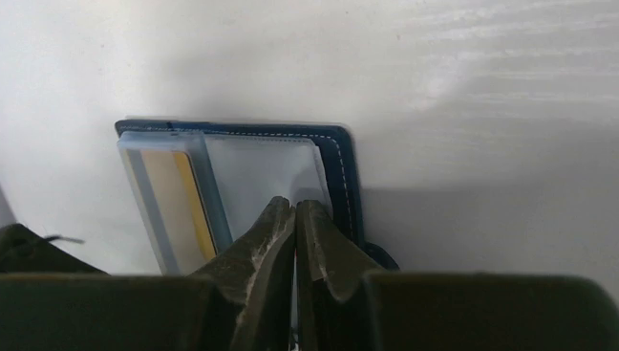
[request] How far off is the spot at pixel (234,163) from whoever took this picture? Tell me briefly.
[reply] 17.7 cm, roughly.
[request] For this image, is the camera closer to the spot at pixel (122,40) or not, when compared with the spot at pixel (345,200)? (yes/no)
[reply] no
[request] How much distance lies between the spot at pixel (122,40) and the spot at pixel (234,163), point to point? Tell me briefly.
[reply] Straight line: 9.2 cm.
[request] Is it the spot at pixel (616,129) or the spot at pixel (417,145) that's closer to the camera? Tell me briefly.
[reply] The closer one is the spot at pixel (616,129).
[request] Distance of the spot at pixel (592,346) from the lens? Tell me briefly.
[reply] It's 3.1 cm away.
[request] At what distance from the camera does the spot at pixel (603,87) appear? Tell me briefly.
[reply] Close to 8.5 cm.
[request] What's the spatial distance between the spot at pixel (616,129) and the spot at pixel (345,200)? Tell me briefly.
[reply] That's roughly 7.9 cm.
